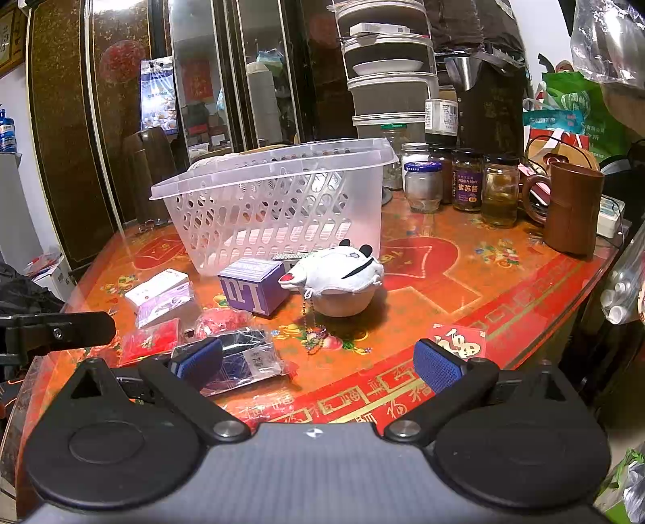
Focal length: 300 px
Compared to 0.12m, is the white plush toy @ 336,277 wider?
Nope
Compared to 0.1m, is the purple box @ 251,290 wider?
Nope
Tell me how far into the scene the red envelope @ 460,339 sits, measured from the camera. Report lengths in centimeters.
21.6cm
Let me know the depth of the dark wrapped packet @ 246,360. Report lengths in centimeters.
19.1cm
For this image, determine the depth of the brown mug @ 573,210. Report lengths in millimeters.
267mm
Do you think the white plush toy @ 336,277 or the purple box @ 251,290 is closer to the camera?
The white plush toy
